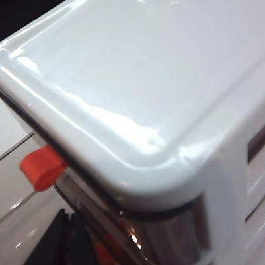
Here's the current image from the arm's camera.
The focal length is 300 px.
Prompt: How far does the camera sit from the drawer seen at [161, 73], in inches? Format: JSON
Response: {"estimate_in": 4.4}

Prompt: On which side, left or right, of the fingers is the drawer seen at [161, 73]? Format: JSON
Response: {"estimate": "right"}

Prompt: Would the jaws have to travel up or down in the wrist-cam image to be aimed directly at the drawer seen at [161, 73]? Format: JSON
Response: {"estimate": "up"}

